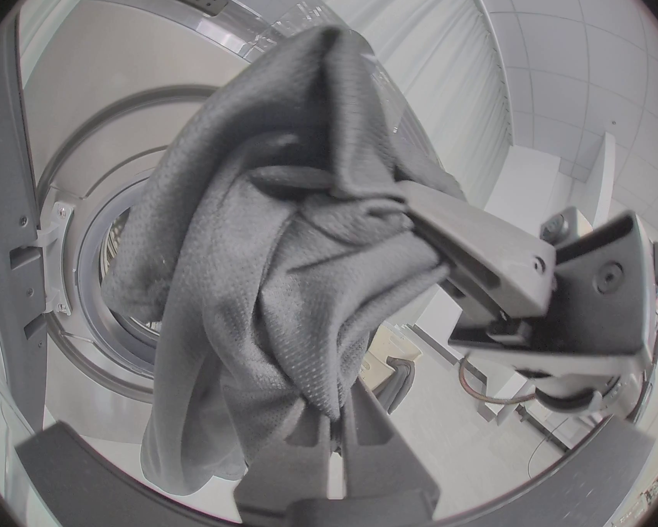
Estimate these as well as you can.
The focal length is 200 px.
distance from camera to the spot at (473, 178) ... 1.506 metres
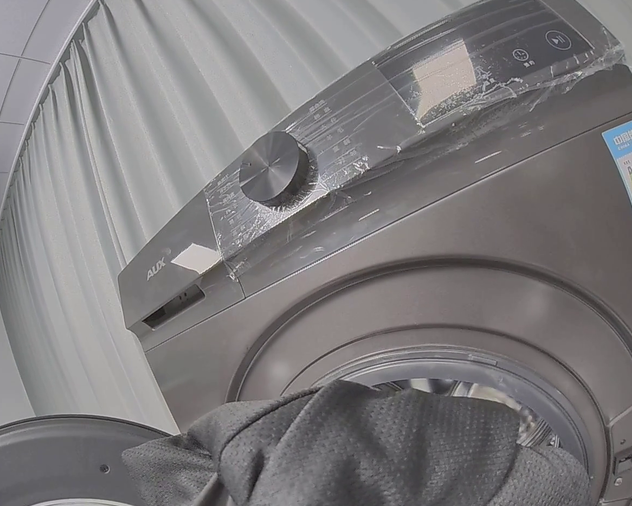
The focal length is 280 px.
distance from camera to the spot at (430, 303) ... 0.203 metres
